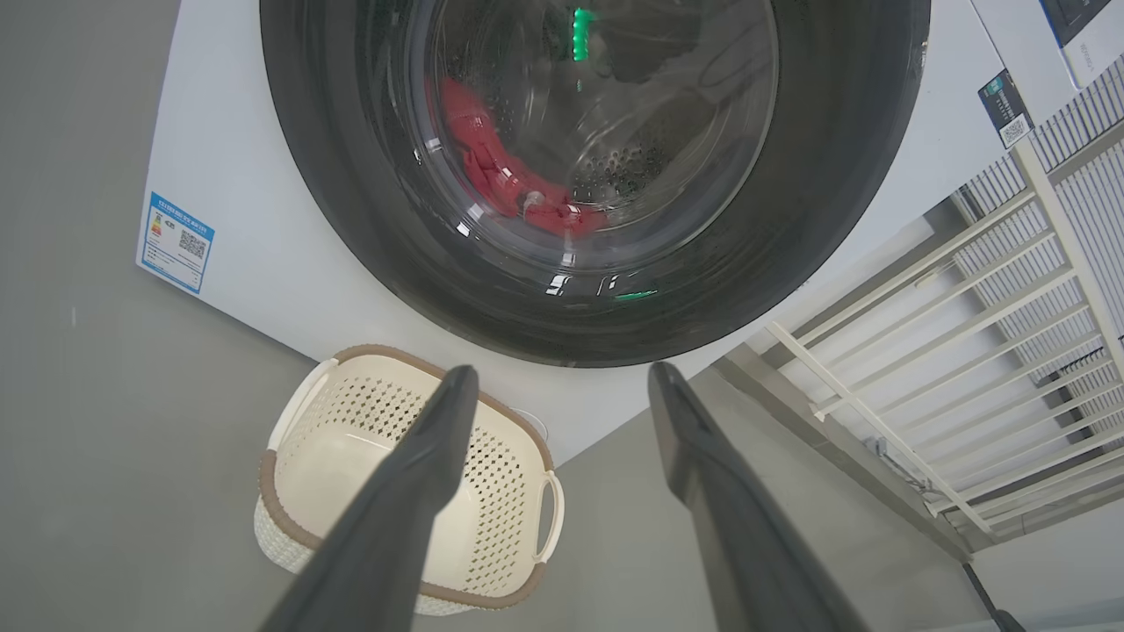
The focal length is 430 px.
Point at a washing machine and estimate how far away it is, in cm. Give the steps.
Pixel: (524, 190)
Edges: (140, 230), (898, 230)
Apparent span = 898 - 140 = 758 px
Real span ~ 79.0 cm
Distance from the camera = focal length * real span / apparent span = 430 * 79.0 / 758 = 44.8 cm
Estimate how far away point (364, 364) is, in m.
0.49
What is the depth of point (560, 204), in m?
0.49
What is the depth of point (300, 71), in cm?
32.7
